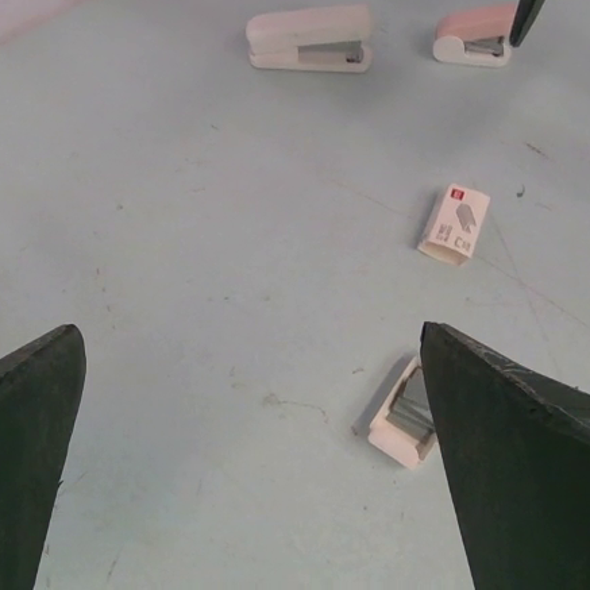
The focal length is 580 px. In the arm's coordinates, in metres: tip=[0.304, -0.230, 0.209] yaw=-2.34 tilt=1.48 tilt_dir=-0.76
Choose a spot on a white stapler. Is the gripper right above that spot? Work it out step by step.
White stapler: at (308, 39)
Going straight down, the gripper lands at: (280, 508)
Offset right in the image ≈ 0.032 m
Offset up in the image ≈ 0.355 m
Image right, in the arm's axes = (cos(yaw), sin(yaw)) = (cos(-2.34), sin(-2.34)) = (-0.696, -0.718)
Image up, in the arm's axes = (-sin(yaw), cos(yaw)) = (0.718, -0.696)
Move = offset right × image right + offset up × image up = 0.032 × (-0.696, -0.718) + 0.355 × (0.718, -0.696) = (0.233, -0.270) m
New position = tip + move = (0.304, -0.230) + (0.233, -0.270) = (0.537, -0.500) m
Length of the move = √(0.233² + (-0.270)²) = 0.357 m
Lined up (within 0.02 m)? 0.357 ≥ 0.02, so no
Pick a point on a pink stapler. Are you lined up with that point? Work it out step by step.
Pink stapler: at (477, 37)
Going straight down, the gripper lands at: (280, 508)
Offset right in the image ≈ 0.172 m
Offset up in the image ≈ 0.357 m
Image right, in the arm's axes = (cos(yaw), sin(yaw)) = (cos(-2.34), sin(-2.34)) = (-0.696, -0.718)
Image up, in the arm's axes = (-sin(yaw), cos(yaw)) = (0.718, -0.696)
Move = offset right × image right + offset up × image up = 0.172 × (-0.696, -0.718) + 0.357 × (0.718, -0.696) = (0.137, -0.372) m
New position = tip + move = (0.304, -0.230) + (0.137, -0.372) = (0.441, -0.602) m
Length of the move = √(0.137² + (-0.372)²) = 0.396 m
Lined up (within 0.02 m)? 0.396 ≥ 0.02, so no
